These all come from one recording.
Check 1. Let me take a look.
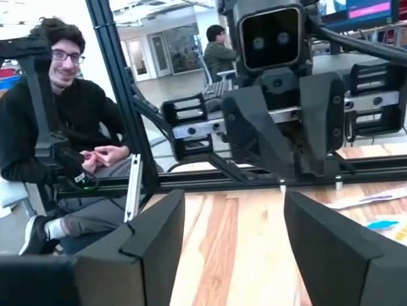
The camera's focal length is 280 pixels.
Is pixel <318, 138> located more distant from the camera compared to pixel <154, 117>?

nope

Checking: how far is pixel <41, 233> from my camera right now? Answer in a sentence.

Pixel <41, 233> lies at roughly 43.0 inches from the camera.

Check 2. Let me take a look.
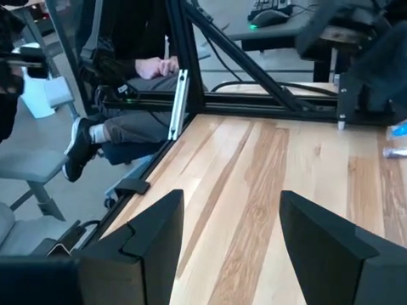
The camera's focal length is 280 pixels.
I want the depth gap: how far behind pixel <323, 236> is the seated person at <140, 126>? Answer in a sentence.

Compared with pixel <323, 236>, the seated person at <140, 126> is farther from the lens by 41.2 inches.

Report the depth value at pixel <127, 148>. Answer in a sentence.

From the viewpoint of this photo, pixel <127, 148> is 46.0 inches away.

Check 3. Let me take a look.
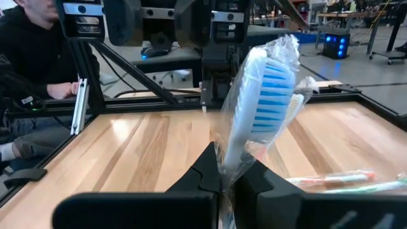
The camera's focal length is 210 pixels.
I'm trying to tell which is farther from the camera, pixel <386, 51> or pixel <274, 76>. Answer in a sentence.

Comparing pixel <274, 76> and pixel <386, 51>, the more distant object is pixel <386, 51>.

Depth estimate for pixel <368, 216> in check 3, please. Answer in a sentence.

In camera coordinates, pixel <368, 216> in check 3 has a depth of 1.4 inches.

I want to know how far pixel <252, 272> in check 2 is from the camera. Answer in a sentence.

From the look of it, pixel <252, 272> in check 2 is 12.4 inches from the camera.

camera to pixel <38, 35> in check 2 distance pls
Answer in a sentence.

Pixel <38, 35> in check 2 sits 105.1 inches from the camera.

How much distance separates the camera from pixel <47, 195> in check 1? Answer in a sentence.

Measured from the camera, pixel <47, 195> in check 1 is 51.8 inches away.

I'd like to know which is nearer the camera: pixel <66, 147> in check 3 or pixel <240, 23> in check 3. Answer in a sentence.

Depth-wise, of pixel <66, 147> in check 3 and pixel <240, 23> in check 3, the nearer is pixel <240, 23> in check 3.

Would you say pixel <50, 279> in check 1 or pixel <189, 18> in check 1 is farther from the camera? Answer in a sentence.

When pixel <50, 279> in check 1 and pixel <189, 18> in check 1 are compared by camera distance, the farther is pixel <189, 18> in check 1.

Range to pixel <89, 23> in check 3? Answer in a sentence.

Pixel <89, 23> in check 3 has a depth from the camera of 7.6 inches.

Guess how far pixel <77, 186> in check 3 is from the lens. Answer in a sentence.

From where the picture was taken, pixel <77, 186> in check 3 is about 13.3 inches away.

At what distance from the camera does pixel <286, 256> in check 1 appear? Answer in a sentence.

The estimated depth of pixel <286, 256> in check 1 from the camera is 15.6 inches.

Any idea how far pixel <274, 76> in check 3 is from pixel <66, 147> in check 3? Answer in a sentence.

The distance of pixel <274, 76> in check 3 from pixel <66, 147> in check 3 is about 19.6 inches.

